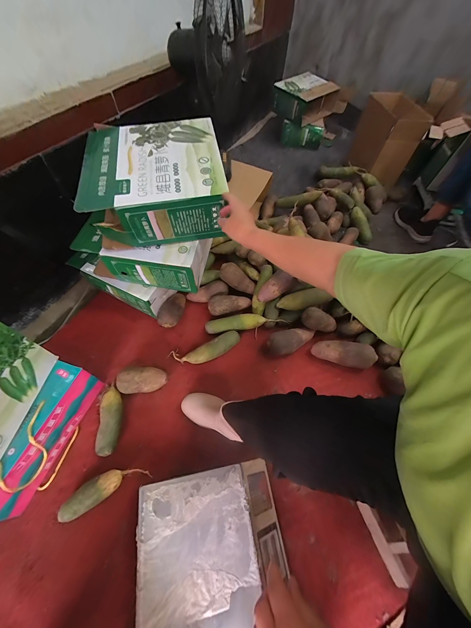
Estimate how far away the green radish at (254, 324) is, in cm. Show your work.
Edges: (204, 327), (294, 315)
Real span ≈ 32.4 cm
Apparent span = √((294 − 204)² + (327 − 315)²) = 91 px
Focal length ≈ 230 px
Distance from the camera = focal length × real span ÷ apparent span = 230 × 32.4 ÷ 91 = 81.9 cm
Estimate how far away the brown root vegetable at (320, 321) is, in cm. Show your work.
Edges: (302, 313), (336, 328)
Real span ≈ 12.8 cm
Apparent span = √((336 − 302)² + (328 − 313)²) = 37 px
Distance from the camera = focal length × real span ÷ apparent span = 230 × 12.8 ÷ 37 = 79.6 cm
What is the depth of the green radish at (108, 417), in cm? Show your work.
Edges: (113, 386), (105, 457)
Real span ≈ 19.9 cm
Apparent span = √((113 − 105)² + (457 − 386)²) = 71 px
Distance from the camera = focal length × real span ÷ apparent span = 230 × 19.9 ÷ 71 = 64.5 cm
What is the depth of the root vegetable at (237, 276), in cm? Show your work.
Edges: (221, 265), (253, 293)
Real span ≈ 16.1 cm
Apparent span = √((253 − 221)² + (293 − 265)²) = 43 px
Distance from the camera = focal length × real span ÷ apparent span = 230 × 16.1 ÷ 43 = 86.1 cm
